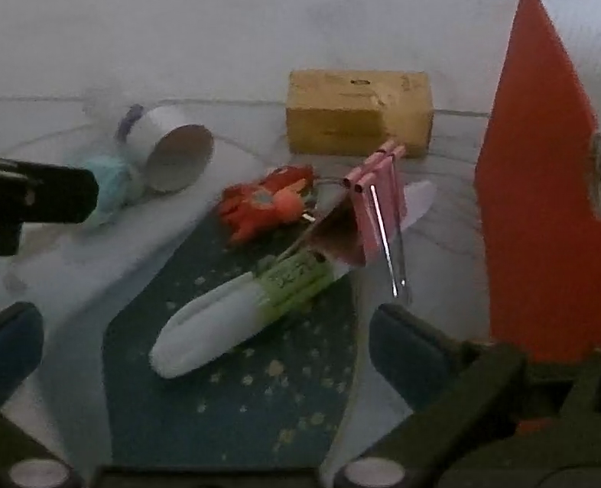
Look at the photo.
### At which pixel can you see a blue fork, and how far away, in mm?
not in view

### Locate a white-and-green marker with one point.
(251, 317)

